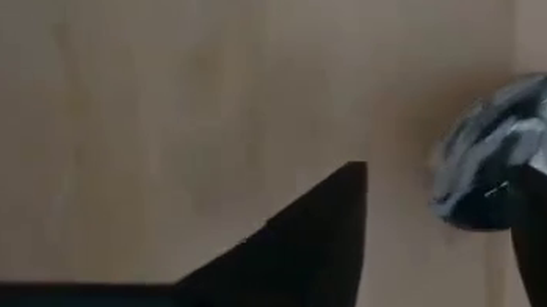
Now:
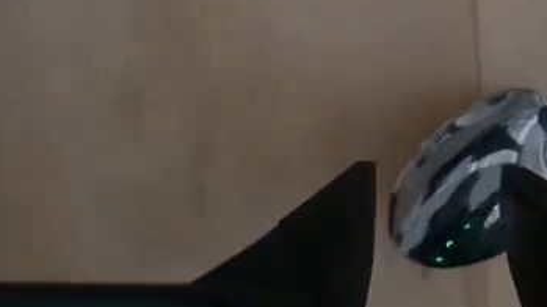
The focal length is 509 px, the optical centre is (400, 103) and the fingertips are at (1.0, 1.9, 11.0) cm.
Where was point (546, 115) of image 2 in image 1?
out of view
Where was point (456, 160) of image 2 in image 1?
[487, 135]
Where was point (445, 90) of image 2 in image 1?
[479, 73]
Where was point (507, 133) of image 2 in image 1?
[534, 114]
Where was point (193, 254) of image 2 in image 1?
[242, 214]
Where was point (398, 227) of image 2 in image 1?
[435, 195]
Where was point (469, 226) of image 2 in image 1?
[495, 193]
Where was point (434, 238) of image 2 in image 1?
[465, 204]
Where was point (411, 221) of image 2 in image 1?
[445, 188]
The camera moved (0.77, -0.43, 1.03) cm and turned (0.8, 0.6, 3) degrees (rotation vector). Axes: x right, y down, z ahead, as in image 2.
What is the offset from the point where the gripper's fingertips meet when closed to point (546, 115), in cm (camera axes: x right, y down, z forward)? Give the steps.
Match in image 1: out of view, so can't triangulate
Depth by eye ≈ 11.9 cm
Right of the camera = (x − centre x) × depth / focal length = (546 − 400) × 11.9 / 509 = 3.4 cm
Down from the camera = (y − centre y) × depth / focal length = (115 − 103) × 11.9 / 509 = 0.3 cm
From the fingertips = (right, down, depth) − fingertips = (3.4, 0.3, 11.9) − (1.0, 1.9, 11.0) = (2.4, -1.6, 0.9) cm
Between the fingers? maybe
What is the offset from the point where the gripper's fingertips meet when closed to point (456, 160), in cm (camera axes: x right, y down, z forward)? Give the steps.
Match in image 1: (487, 135)
Lens distortion: small
With the camera's turn undone = (487, 135) rotated by (-0.8, -0.6, -3) degrees = (483, 138)
Shift in x = 483 − 456 = 27 px
Pixels from centre = 483 − 400 = 83 px
Depth = (focal length × move right − pixels from centre × move ahead) / shift = (509 × 0.77 − 83 × 1.03) / 27 = (391.93 − 85.49) / 27 = 306.44 / 27 = 11.3 cm
Right of the camera = (x − centre x) × depth / focal length = (456 − 400) × 11.3 / 509 = 1.2 cm
Down from the camera = (y − centre y) × depth / focal length = (160 − 103) × 11.3 / 509 = 1.3 cm
From the fingertips = (right, down, depth) − fingertips = (1.2, 1.3, 11.3) − (1.0, 1.9, 11.0) = (0.2, -0.6, 0.3) cm
Between the fingers? maybe
